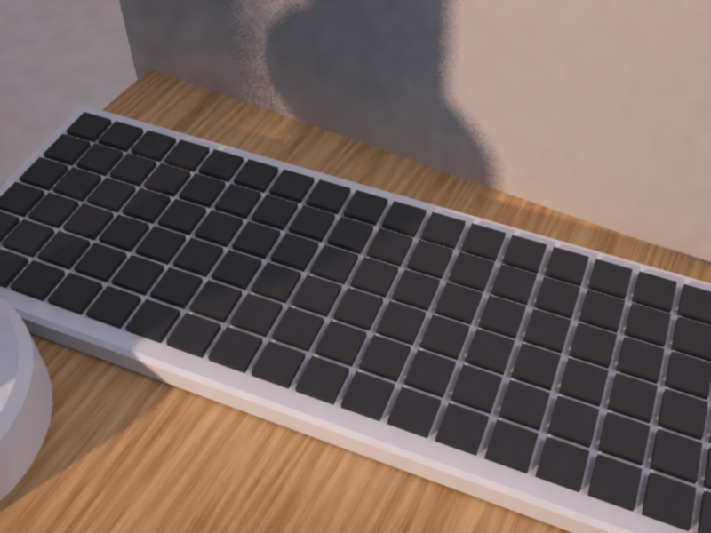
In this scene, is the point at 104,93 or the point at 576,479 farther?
the point at 104,93

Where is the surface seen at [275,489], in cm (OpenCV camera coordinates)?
(-3.0, 8.3, 30.6)

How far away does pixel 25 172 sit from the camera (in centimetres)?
39.2

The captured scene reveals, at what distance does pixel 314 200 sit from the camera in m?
0.382

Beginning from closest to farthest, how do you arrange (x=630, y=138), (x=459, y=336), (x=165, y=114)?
1. (x=459, y=336)
2. (x=630, y=138)
3. (x=165, y=114)

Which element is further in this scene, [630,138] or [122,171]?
[122,171]

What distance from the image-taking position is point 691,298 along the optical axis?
0.346m

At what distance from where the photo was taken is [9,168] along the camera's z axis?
1777 millimetres

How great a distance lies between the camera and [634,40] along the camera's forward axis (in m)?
0.324

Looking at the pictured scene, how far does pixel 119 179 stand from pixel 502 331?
196 mm

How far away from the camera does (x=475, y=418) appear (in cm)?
30.7

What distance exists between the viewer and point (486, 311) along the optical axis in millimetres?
340

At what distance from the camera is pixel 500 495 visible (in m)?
0.294

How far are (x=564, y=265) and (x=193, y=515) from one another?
0.186 meters

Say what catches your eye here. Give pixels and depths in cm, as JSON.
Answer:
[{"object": "keyboard", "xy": [371, 322], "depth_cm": 33.6}]

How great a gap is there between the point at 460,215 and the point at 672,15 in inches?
4.86

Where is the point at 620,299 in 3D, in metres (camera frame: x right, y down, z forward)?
(0.112, 0.014, 0.345)

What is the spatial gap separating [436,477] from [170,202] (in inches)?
7.06
